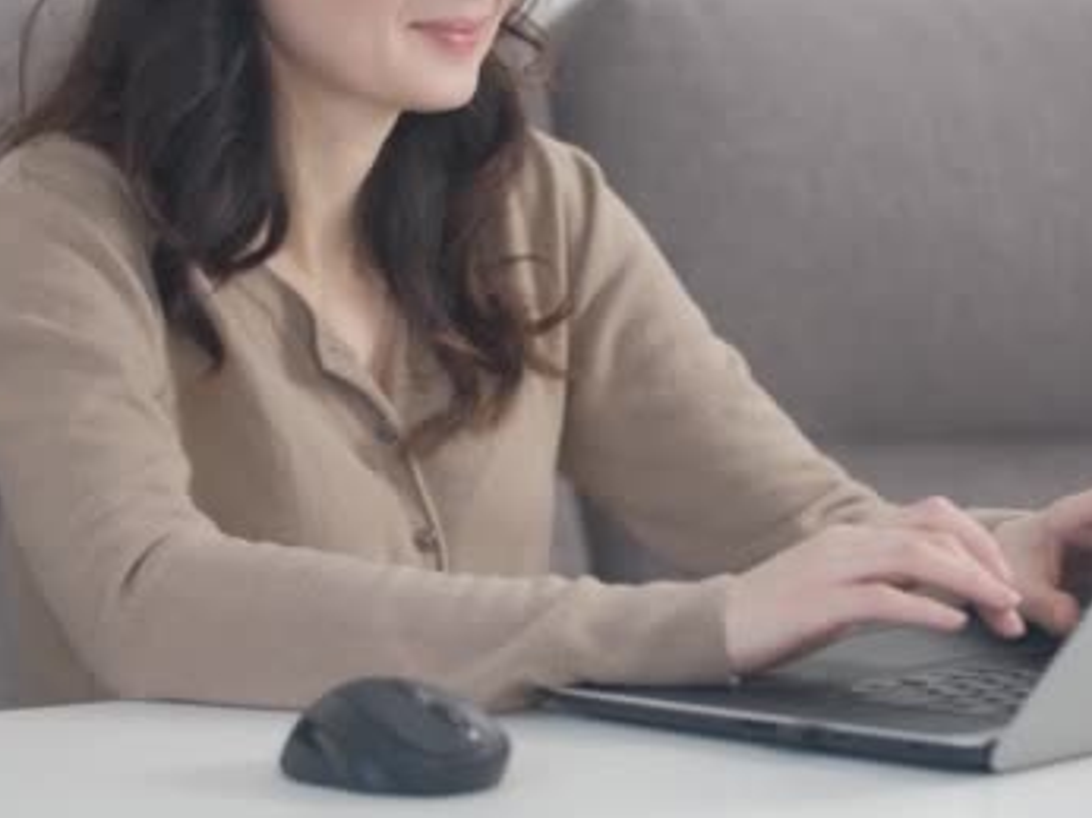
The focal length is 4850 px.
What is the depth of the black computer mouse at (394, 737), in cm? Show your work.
Edges: (289, 733), (512, 753)
True size ≈ 9.3 cm
Apparent size = √((512 - 289)² + (753 - 733)²) = 224 px
Distance from the camera = focal length · true size / apparent size = 4850 · 9.3 / 224 = 201.4 cm
